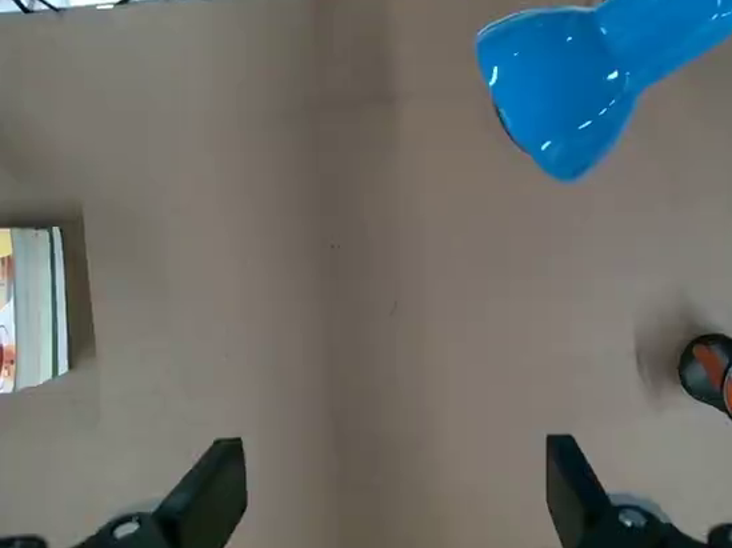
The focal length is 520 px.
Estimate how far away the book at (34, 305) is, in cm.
56.3
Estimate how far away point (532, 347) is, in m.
0.591
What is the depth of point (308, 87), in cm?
58.9
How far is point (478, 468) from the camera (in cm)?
59.2
